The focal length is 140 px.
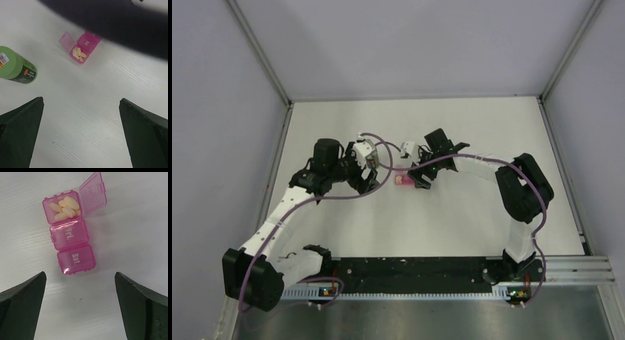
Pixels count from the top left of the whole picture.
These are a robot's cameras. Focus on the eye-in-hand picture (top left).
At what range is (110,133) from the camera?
0.301 meters

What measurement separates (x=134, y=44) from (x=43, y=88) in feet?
0.766

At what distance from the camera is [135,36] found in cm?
32.5

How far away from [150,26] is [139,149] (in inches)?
12.51

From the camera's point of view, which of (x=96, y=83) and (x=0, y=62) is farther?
(x=96, y=83)

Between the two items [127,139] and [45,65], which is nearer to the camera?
[127,139]

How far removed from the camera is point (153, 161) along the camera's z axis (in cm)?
7.9

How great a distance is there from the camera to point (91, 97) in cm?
30.7

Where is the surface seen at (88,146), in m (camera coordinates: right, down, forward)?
(0.010, 0.135, 0.297)

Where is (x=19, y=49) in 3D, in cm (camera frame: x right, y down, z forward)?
(-15.1, -8.2, 31.4)

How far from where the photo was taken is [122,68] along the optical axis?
31.6 cm

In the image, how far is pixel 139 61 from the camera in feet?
1.046

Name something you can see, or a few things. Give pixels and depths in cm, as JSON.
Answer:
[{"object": "green bottle", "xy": [9, 65], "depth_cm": 20.4}]

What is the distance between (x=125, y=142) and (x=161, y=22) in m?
0.292

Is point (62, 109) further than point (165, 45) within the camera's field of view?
No

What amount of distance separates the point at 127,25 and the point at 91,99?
0.195 metres

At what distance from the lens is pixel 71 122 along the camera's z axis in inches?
11.84

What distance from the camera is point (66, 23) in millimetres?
323
